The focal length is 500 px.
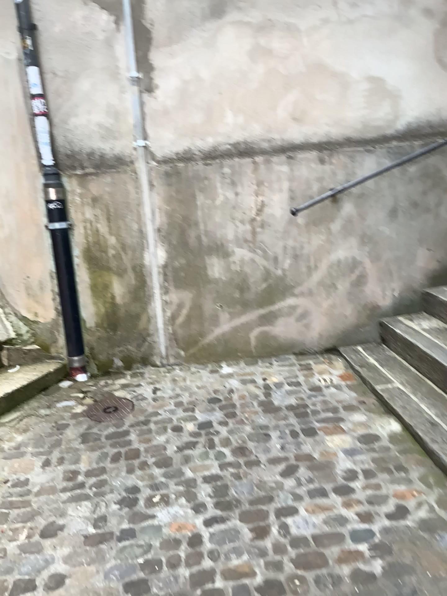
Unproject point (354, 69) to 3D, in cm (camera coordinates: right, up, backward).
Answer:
(82, 138, -309)

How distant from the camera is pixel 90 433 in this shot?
2492 millimetres

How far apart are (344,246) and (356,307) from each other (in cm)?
41

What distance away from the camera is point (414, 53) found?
10.2 feet

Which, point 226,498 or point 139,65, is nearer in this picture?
point 226,498

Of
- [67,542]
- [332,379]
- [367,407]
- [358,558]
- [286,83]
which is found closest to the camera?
[358,558]

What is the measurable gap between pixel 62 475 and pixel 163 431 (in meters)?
0.51

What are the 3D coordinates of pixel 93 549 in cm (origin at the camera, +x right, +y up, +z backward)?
(-47, -94, -180)

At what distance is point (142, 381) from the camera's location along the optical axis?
3.03 metres

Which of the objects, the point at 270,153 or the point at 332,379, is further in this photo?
the point at 270,153

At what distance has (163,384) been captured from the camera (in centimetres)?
297

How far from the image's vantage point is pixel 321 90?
3.09 m

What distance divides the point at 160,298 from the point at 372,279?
139 centimetres

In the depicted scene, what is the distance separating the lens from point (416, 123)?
3.15 meters

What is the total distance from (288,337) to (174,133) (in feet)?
4.92

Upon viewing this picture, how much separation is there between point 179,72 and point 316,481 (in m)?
2.42

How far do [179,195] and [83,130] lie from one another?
2.29ft

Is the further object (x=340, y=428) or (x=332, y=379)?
(x=332, y=379)

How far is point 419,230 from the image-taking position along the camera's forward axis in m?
3.24

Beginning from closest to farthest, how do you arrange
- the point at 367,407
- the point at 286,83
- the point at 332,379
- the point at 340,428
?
the point at 340,428 < the point at 367,407 < the point at 332,379 < the point at 286,83

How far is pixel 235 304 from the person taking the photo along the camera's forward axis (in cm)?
324

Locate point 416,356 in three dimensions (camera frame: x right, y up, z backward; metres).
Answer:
(1.10, -0.37, -2.80)

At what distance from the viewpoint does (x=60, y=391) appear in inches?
117
